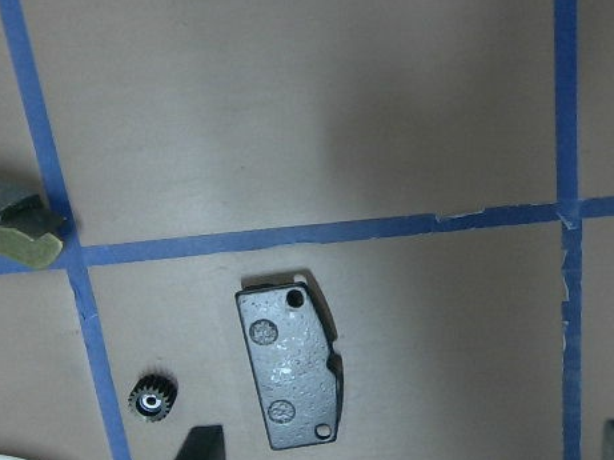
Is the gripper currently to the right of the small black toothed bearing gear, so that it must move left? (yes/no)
Yes
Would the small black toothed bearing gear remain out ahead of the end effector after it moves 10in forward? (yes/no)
No
